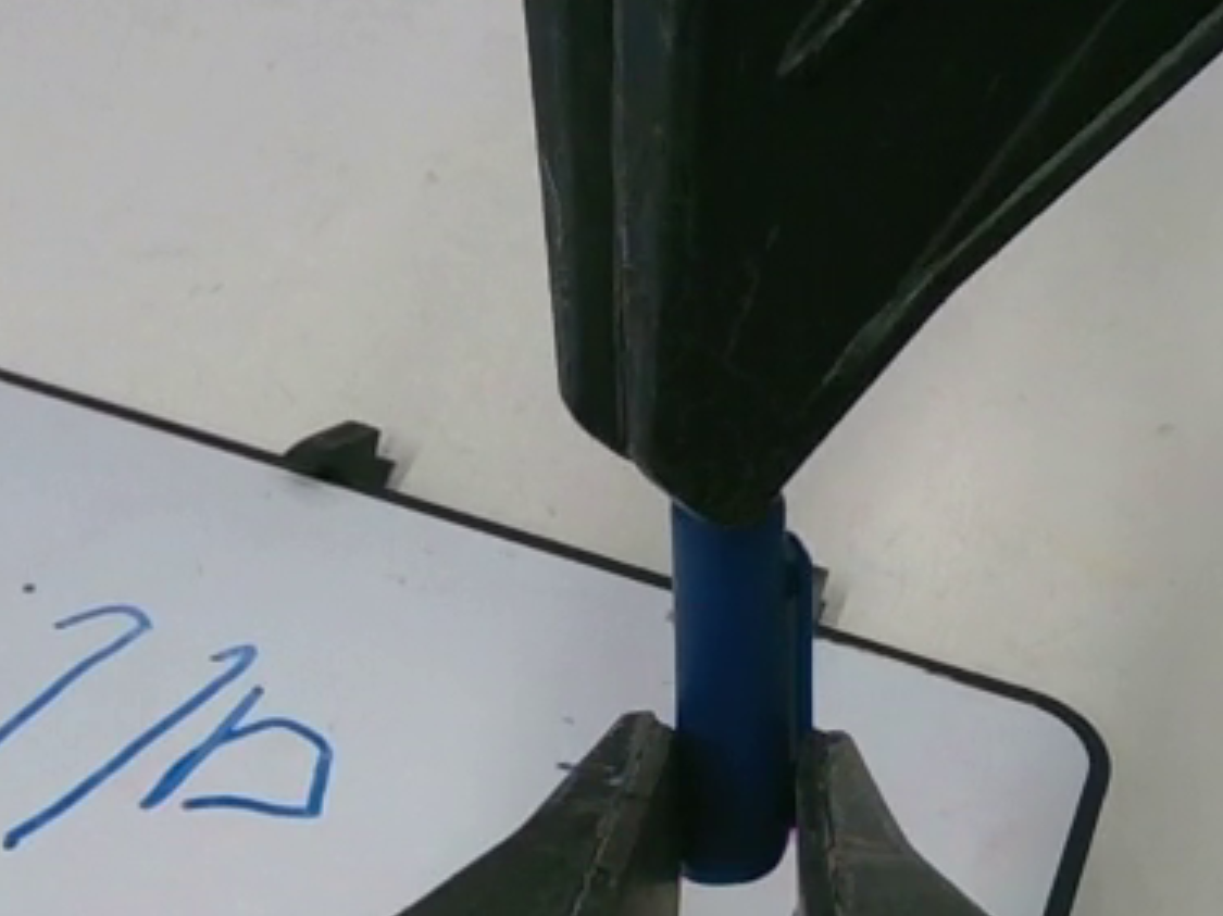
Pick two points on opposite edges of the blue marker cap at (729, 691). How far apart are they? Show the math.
Real size ~ 1.3 cm
Edges: (676, 691), (807, 691)
Apparent size = 807 - 676 = 131 px
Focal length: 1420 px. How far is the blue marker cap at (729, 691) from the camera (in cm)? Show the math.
Depth = focal length * real size / apparent size = 1420 * 1.3 / 131 = 14.1 cm
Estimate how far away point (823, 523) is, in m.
0.437
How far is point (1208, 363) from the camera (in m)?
0.448
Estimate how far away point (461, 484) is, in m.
0.457
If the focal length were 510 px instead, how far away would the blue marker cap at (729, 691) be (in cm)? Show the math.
Depth = focal length * real size / apparent size = 510 * 1.3 / 131 = 5.1 cm
